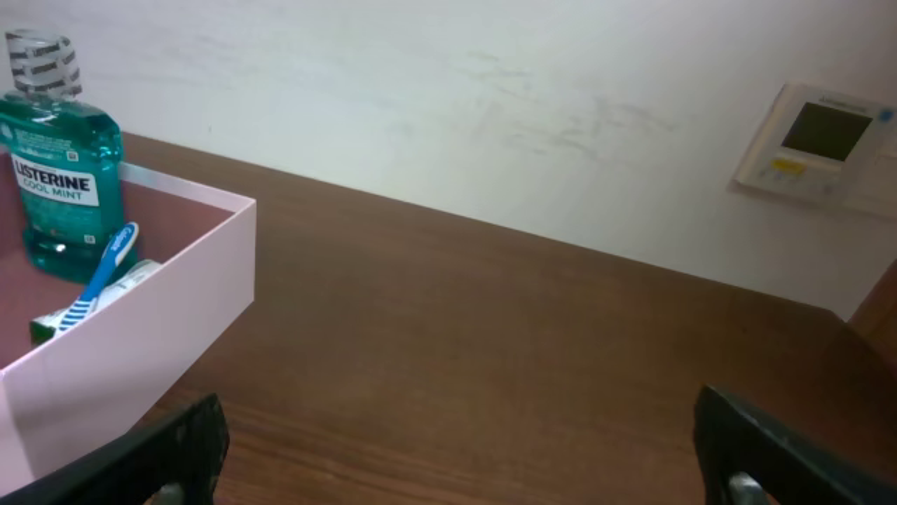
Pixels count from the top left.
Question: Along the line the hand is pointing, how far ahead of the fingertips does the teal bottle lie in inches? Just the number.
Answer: 8.8

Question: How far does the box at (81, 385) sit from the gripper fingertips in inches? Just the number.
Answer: 8.4

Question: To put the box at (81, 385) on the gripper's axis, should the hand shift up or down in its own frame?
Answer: down

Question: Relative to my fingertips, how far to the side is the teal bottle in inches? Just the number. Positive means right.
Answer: -9.9

